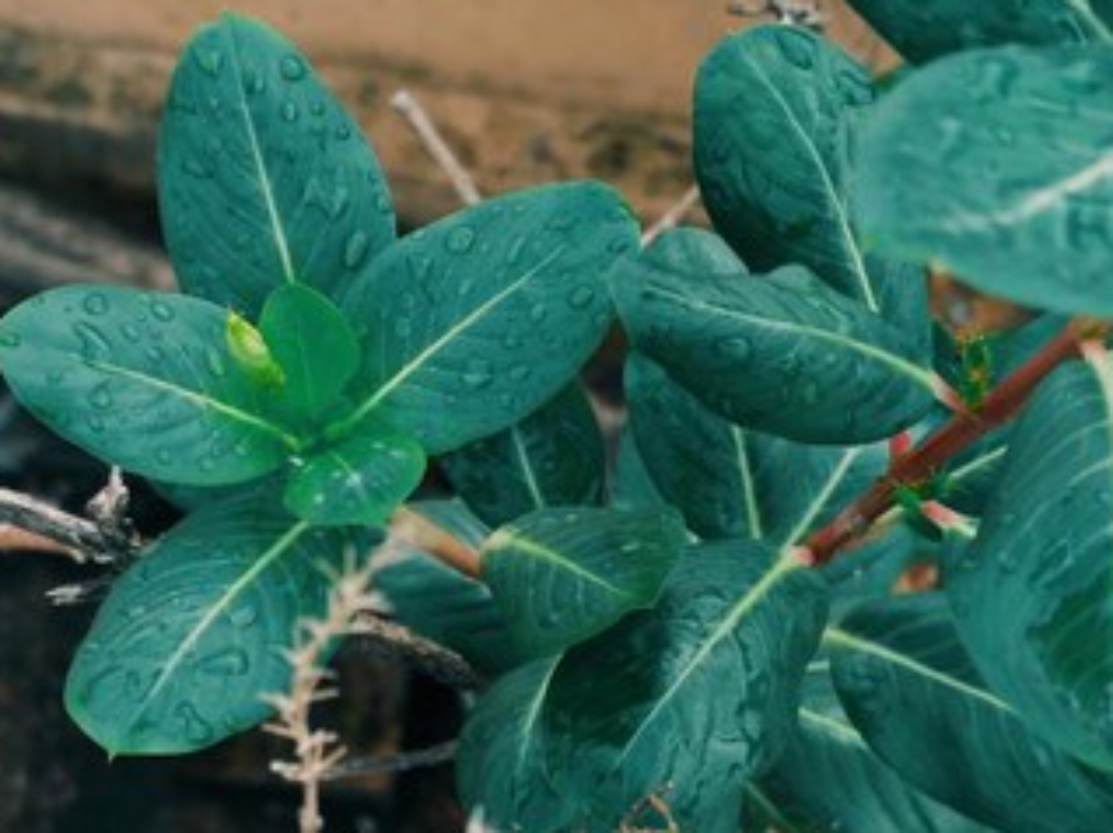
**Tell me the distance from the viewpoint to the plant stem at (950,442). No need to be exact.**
43 cm

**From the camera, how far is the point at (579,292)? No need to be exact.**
44 cm

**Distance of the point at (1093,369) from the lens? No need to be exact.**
40 cm

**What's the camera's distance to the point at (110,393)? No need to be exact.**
43 cm

